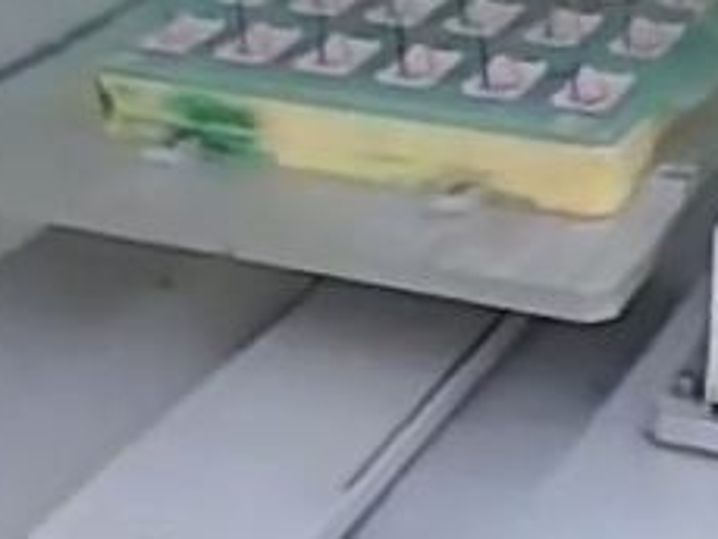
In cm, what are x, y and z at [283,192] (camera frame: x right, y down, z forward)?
(-2.6, -2.6, 65.6)

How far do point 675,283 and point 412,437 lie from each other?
5.09 inches

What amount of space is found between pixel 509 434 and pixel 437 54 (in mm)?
135

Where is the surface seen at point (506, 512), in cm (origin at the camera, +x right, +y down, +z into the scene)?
(4.6, 7.6, 59.2)

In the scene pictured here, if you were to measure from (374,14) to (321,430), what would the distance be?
0.179m

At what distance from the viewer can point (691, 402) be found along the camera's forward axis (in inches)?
23.90

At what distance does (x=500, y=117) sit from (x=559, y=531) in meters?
0.139

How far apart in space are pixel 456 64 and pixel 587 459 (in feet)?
0.476

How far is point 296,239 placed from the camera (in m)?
0.621

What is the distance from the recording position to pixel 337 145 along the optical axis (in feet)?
2.096

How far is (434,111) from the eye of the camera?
2.082 ft

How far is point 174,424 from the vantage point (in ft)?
1.975

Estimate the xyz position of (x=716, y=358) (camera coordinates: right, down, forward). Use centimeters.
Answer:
(11.3, 2.8, 59.1)

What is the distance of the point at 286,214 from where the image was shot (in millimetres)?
643

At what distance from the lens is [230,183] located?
656 millimetres

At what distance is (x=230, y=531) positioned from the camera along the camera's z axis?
54.7 centimetres

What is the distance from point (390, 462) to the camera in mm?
583
